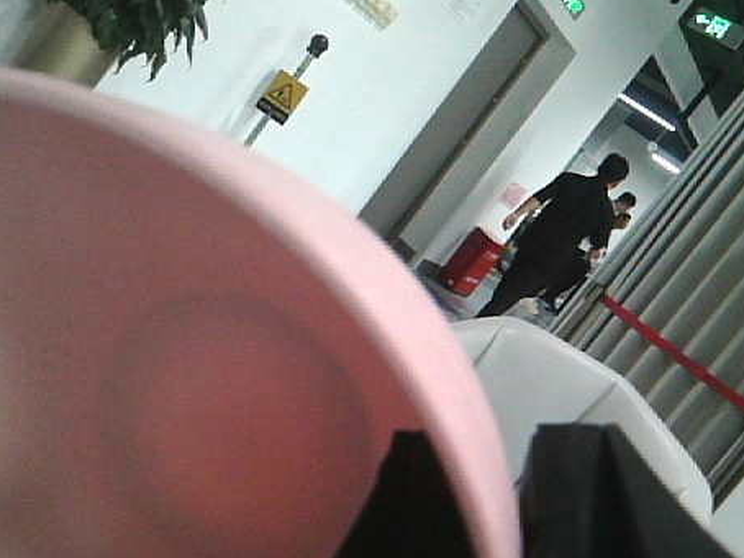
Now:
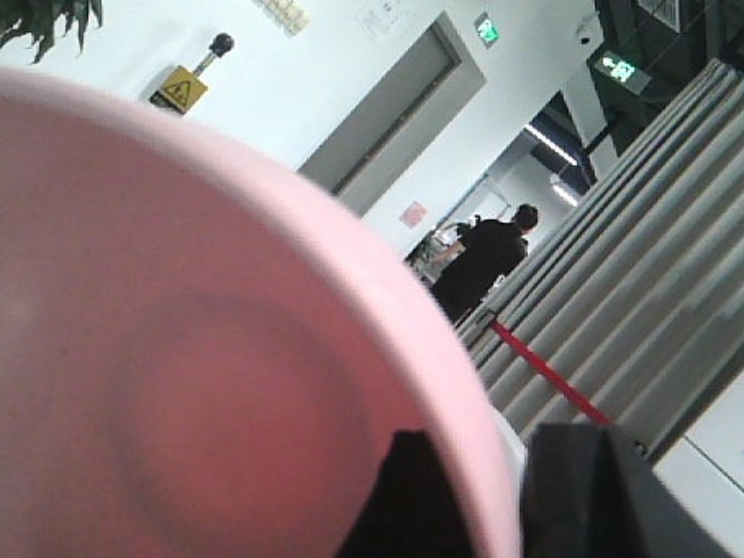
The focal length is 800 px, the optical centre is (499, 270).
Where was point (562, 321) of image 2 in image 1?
[673, 290]
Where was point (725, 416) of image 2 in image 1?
out of view
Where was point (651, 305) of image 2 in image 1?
out of view
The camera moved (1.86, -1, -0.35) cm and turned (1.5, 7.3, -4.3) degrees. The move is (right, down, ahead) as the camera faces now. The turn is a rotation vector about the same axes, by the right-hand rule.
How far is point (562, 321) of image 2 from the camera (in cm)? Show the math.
Same point in image 1: (673, 290)
Lens distortion: small
Without the rotation = (673, 290) rotated by (-1.5, -7.3, 4.3) degrees = (566, 319)
Disparity in x = 566 − 562 = 4 px, too small to triangulate
Depth ≈ 397.8 cm
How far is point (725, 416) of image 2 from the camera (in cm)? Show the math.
Same point in image 1: out of view, so can't triangulate
Depth ≈ 297.4 cm
